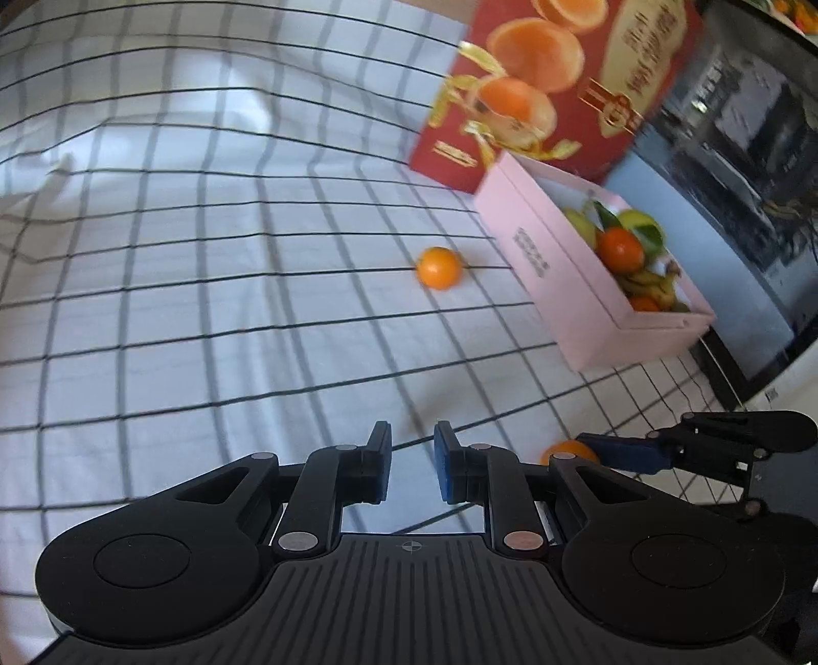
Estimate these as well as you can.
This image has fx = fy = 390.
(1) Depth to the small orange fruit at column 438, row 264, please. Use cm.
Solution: The small orange fruit at column 438, row 264 lies at roughly 24.3 cm from the camera.
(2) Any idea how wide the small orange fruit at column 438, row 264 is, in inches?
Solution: The span of the small orange fruit at column 438, row 264 from edge to edge is 1.2 in.
